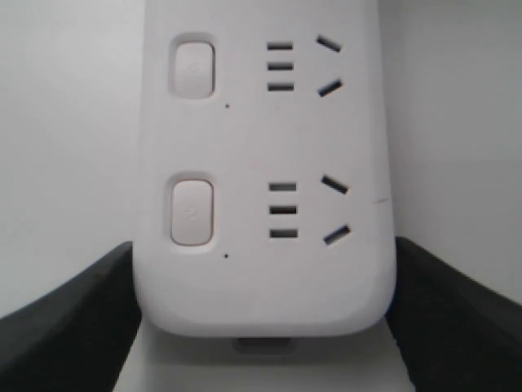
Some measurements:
(1) Jaw opening for the switch at pixel (192, 195) in mm? Reply in plain English.
Solution: About 11 mm, judging by the image.
(2) What is the maximum extent of the switch at pixel (192, 195) in mm? Reply in plain English.
Solution: Maybe 18 mm.
(3) Distance of the power strip from the lens in mm? Reply in plain English.
Solution: I'd estimate 106 mm.
